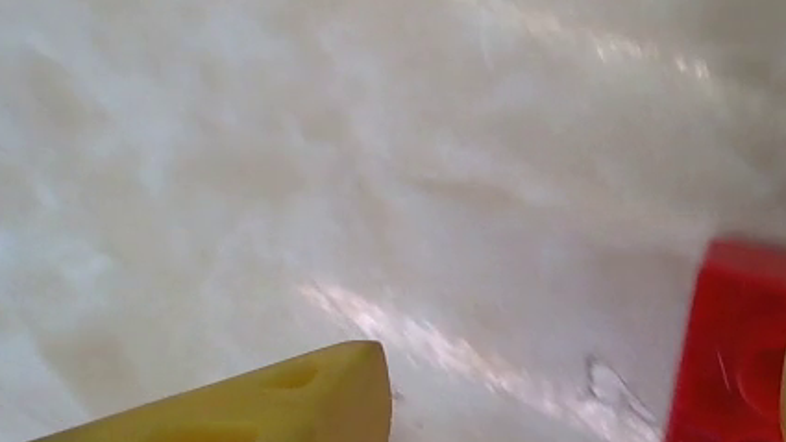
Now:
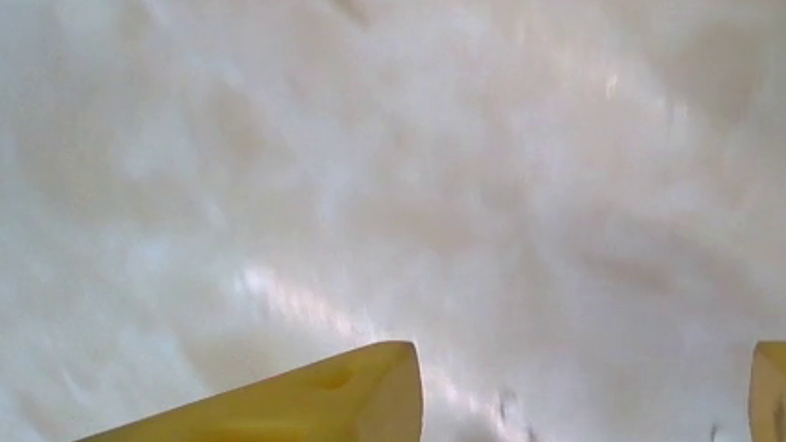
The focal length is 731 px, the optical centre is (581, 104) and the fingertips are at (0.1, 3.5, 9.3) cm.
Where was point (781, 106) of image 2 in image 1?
out of view
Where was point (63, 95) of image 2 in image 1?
out of view
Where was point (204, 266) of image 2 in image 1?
[45, 254]
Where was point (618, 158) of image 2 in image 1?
[437, 61]
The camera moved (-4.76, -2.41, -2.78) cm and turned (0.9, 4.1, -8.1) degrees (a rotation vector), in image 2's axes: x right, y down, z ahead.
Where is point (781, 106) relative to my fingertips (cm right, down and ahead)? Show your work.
Match in image 1: out of view, so can't triangulate
Depth ≈ 16.7 cm
Right of the camera = (x − centre x) × depth / focal length = (781 − 581) × 16.7 / 731 = 4.6 cm
Down from the camera = (y − centre y) × depth / focal length = (106 − 104) × 16.7 / 731 = 0.0 cm
From the fingertips = (right, down, depth) − fingertips = (4.6, 0.0, 16.7) − (0.1, 3.5, 9.3) = (4.5, -3.5, 7.4) cm
Between the fingers? no
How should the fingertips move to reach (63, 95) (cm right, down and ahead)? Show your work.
Match in image 1: out of view, so can't triangulate
Depth ≈ 20.3 cm
Right of the camera ≈ -14.6 cm
Down from the camera ≈ -0.3 cm
From the fingertips = (right, down, depth) − fingertips = (-14.6, -0.3, 20.3) − (0.1, 3.5, 9.3) = (-14.7, -3.8, 11.0) cm
Between the fingers? no
